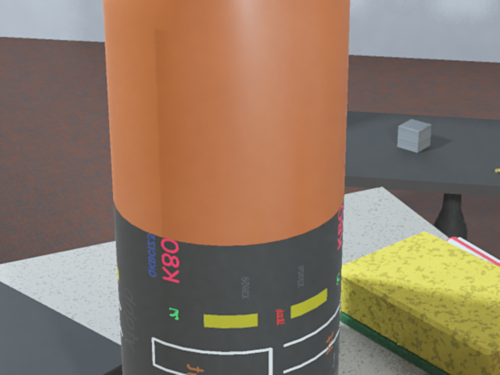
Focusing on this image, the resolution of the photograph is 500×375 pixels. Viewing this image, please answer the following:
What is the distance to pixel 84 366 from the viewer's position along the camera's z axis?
0.59 m

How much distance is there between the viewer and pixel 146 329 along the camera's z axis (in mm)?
469

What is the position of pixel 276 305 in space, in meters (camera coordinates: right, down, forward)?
(0.010, 0.043, 0.455)

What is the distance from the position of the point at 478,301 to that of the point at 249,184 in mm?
254

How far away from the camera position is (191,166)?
429 mm

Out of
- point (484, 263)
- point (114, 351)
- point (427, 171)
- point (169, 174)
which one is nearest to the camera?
point (169, 174)

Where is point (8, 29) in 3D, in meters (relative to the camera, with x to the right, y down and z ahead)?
(-0.693, -0.454, 3.598)

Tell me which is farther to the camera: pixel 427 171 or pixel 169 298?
pixel 427 171

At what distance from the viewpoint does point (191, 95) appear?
418 millimetres

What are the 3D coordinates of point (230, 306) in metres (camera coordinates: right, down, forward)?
(-0.007, 0.043, 0.451)

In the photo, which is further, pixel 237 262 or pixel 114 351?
pixel 114 351

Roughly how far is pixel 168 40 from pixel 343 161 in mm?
88

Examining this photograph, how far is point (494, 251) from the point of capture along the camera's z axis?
241.0 centimetres

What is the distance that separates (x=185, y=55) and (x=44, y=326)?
0.26 m

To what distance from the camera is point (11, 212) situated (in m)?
2.57

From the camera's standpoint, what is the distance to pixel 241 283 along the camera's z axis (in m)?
0.45

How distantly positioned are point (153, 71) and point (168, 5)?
2.3cm

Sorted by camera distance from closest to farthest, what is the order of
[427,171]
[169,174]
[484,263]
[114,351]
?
[169,174], [114,351], [484,263], [427,171]

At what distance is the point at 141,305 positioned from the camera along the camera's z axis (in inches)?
18.39

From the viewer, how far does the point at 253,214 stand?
1.432 feet

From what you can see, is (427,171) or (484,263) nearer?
(484,263)

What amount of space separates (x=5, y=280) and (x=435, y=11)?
9.063 feet

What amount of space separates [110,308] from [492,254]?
1782mm
